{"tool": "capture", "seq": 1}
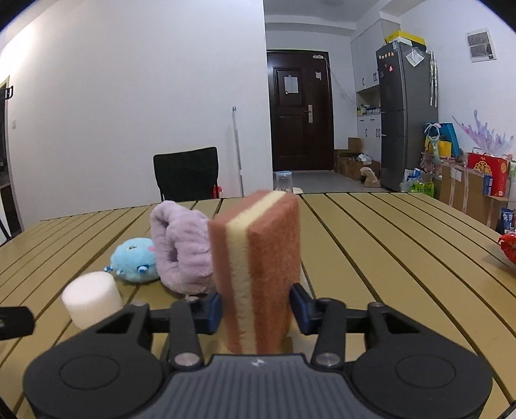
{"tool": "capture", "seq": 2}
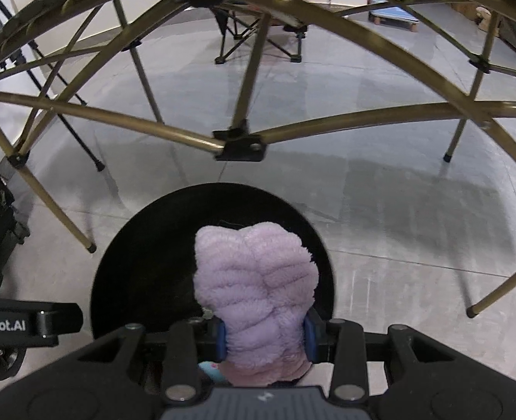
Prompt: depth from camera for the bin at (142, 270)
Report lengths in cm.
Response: 30 cm

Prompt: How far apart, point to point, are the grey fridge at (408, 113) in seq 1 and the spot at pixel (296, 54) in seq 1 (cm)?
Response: 233 cm

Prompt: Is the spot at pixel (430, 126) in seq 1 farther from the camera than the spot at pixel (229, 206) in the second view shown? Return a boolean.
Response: true

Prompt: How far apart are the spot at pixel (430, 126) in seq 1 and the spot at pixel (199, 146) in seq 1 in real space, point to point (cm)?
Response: 219 cm

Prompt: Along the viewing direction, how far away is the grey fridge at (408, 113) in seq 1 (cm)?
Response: 193 cm

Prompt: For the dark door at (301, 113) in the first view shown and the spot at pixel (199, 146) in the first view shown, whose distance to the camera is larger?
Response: the dark door at (301, 113) in the first view shown

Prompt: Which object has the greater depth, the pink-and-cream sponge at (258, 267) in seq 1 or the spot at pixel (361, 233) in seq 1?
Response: the spot at pixel (361, 233) in seq 1

